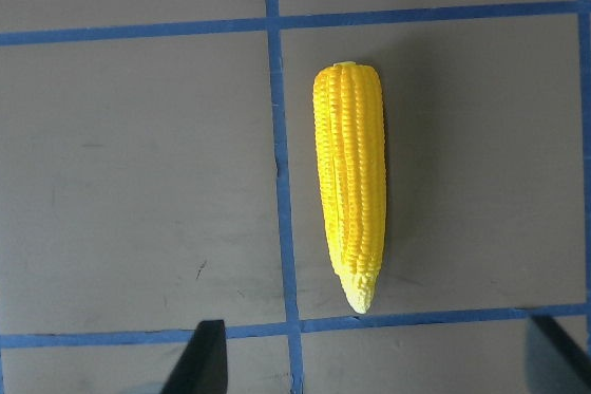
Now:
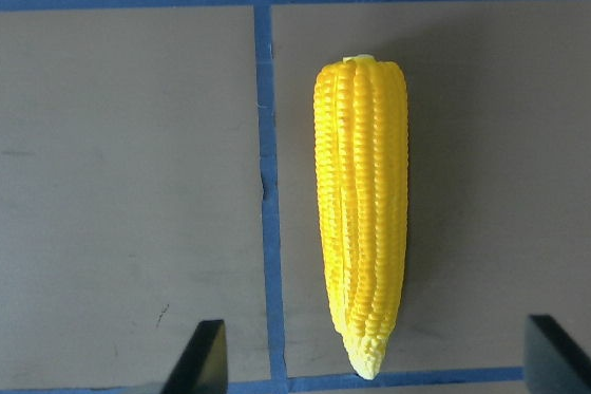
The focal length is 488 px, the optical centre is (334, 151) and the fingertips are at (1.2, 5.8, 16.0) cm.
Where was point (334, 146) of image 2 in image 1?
[328, 127]
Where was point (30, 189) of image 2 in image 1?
[101, 173]
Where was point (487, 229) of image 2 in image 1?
[451, 195]
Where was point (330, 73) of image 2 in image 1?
[324, 74]
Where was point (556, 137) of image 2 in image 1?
[502, 122]
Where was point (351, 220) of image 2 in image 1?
[342, 181]
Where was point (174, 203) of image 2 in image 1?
[210, 180]
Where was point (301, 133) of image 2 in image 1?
[304, 124]
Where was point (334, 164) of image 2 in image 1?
[328, 140]
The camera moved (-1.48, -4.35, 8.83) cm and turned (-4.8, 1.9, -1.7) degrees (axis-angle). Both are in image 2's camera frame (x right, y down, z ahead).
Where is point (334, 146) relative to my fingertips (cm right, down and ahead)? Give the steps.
Same point in image 1: (328, 127)
Lens distortion: small
Corrected for the turn = (328, 127) rotated by (4.8, -1.9, 1.7) degrees = (313, 85)
Disparity in y = 85 - 146 = -61 px
Pixels from centre = 85 - 151 = -66 px
Depth = (focal length * move down - pixels from centre * move ahead) / disparity = (488 * (-4.35) - (-66) * 8.83) / (-61) = (-2122.8 - (-582.78)) / (-61) = -1540.02 / (-61) = 25.2 cm
Right of the camera = (x - centre x) * depth / focal length = (334 - 334) * 25.2 / 488 = 0.0 cm
Down from the camera = (y - centre y) * depth / focal length = (146 - 151) * 25.2 / 488 = -0.3 cm
Offset = (right, down, depth) - fingertips = (0.0, -0.3, 25.2) - (1.2, 5.8, 16.0) = (-1.2, -6.1, 9.2) cm
Between the fingers? no
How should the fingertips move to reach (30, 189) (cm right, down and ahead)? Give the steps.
Same point in image 1: (101, 173)
Lens distortion: small
Corrected for the turn = (101, 173) rotated by (4.8, -1.9, 1.7) degrees = (81, 125)
Disparity in y = 125 - 189 = -64 px
Pixels from centre = 125 - 151 = -26 px
Depth = (focal length * move down - pixels from centre * move ahead) / disparity = (488 * (-4.35) - (-26) * 8.83) / (-64) = (-2122.8 - (-229.58)) / (-64) = -1893.22 / (-64) = 29.6 cm
Right of the camera = (x - centre x) * depth / focal length = (30 - 334) * 29.6 / 488 = -18.4 cm
Down from the camera = (y - centre y) * depth / focal length = (189 - 151) * 29.6 / 488 = 2.3 cm
Offset = (right, down, depth) - fingertips = (-18.4, 2.3, 29.6) - (1.2, 5.8, 16.0) = (-19.6, -3.5, 13.6) cm
Between the fingers? no
